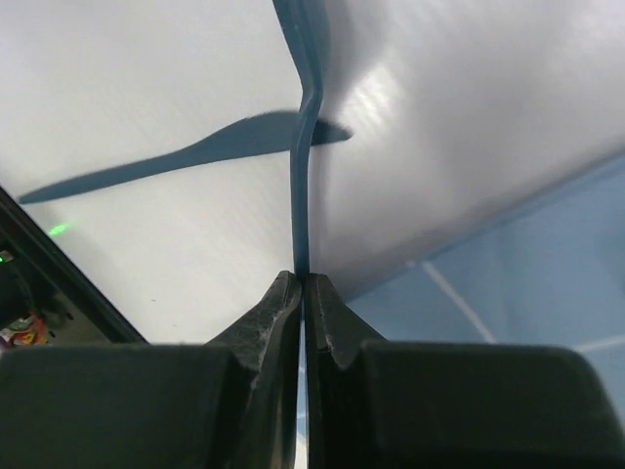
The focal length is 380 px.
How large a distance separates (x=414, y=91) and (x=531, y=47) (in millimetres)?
30

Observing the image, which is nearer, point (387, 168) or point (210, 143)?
point (387, 168)

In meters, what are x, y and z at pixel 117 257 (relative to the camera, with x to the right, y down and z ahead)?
(-0.104, 0.014, 0.206)

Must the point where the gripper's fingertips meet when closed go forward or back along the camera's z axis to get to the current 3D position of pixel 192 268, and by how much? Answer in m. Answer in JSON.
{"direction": "forward", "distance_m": 0.036}

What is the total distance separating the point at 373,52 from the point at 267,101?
3.9cm

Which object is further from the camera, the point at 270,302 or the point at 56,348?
the point at 270,302

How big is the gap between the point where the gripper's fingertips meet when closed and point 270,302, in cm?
4.2

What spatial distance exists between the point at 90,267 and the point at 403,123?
0.644ft

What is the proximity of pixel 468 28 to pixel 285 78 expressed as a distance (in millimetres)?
55

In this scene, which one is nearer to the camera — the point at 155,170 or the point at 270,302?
the point at 270,302

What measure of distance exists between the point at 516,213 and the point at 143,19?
0.139 metres

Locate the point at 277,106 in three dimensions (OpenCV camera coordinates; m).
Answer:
(-0.011, -0.042, 0.128)

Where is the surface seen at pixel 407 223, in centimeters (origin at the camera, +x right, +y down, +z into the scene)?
(3.3, -0.3, 13.0)

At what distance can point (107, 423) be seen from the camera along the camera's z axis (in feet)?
0.097

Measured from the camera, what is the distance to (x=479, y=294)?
13.1cm

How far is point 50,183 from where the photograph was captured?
0.652ft

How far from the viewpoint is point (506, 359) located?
0.033m

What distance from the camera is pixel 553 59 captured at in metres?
0.094

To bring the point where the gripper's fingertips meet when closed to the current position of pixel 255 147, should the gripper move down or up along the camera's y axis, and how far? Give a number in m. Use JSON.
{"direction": "up", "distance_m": 0.049}

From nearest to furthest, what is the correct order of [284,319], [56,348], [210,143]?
[56,348]
[284,319]
[210,143]

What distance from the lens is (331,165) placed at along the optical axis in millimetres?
131

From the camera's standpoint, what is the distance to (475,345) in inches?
1.35

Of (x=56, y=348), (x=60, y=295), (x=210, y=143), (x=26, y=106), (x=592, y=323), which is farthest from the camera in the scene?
(x=60, y=295)

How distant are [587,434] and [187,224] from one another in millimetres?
164

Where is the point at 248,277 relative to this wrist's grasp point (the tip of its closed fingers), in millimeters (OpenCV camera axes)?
(-25, 2, 23)

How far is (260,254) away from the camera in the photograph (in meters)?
0.163

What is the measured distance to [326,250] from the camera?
5.84 inches
